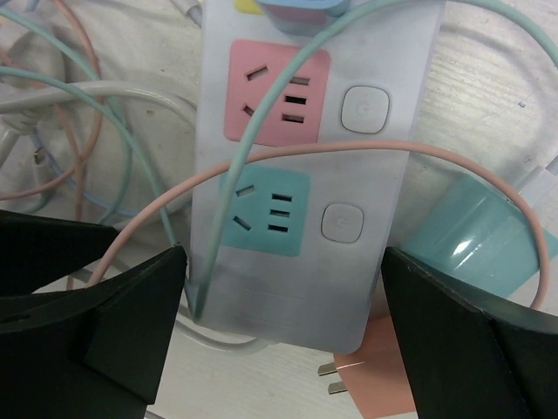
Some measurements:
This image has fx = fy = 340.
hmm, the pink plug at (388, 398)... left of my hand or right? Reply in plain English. right
